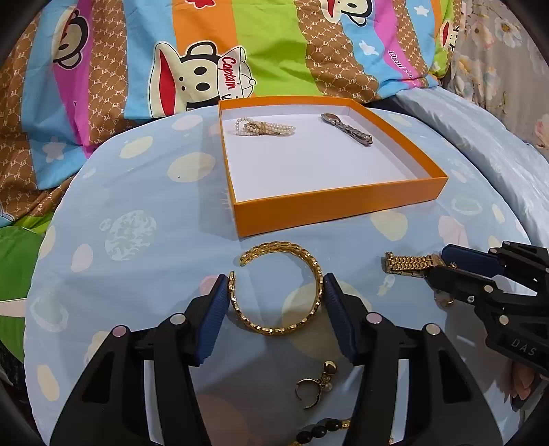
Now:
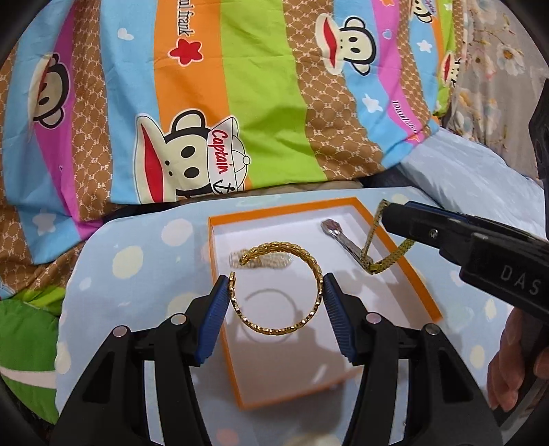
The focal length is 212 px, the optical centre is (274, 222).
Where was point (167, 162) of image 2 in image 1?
[181, 78]
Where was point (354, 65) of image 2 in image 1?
[351, 17]
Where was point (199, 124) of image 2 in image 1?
[211, 52]
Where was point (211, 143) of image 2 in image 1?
[221, 67]
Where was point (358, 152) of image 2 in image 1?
[355, 80]
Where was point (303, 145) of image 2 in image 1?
[304, 72]
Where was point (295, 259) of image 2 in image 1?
[297, 132]
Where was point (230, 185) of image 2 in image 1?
[237, 97]
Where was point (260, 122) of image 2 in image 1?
[265, 52]
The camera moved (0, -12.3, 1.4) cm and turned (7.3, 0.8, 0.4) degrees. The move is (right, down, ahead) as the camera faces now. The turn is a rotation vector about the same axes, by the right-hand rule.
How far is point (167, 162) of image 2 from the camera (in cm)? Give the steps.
In image 1: (181, 78)
Lens distortion: too large to triangulate
Estimated depth ≈ 30.6 cm
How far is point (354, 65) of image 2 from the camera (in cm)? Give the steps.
In image 1: (351, 17)
Lens distortion: too large to triangulate
Estimated depth ≈ 39.8 cm
